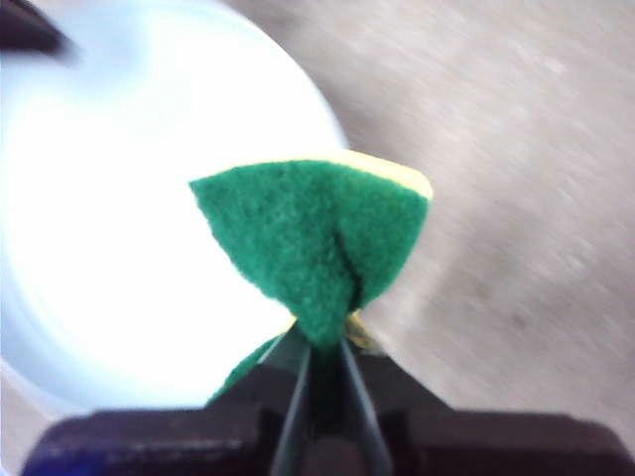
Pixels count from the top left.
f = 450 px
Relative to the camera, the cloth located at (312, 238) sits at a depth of 4.3 in.
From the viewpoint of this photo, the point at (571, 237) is 10.2 in away.
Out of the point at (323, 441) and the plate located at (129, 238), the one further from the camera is the plate located at (129, 238).
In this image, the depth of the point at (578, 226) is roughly 10.2 in.
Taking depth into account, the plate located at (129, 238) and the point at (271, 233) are 6.3 in apart.
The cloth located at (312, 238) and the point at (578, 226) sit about 8.3 in from each other.
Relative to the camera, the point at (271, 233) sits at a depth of 4.3 in.
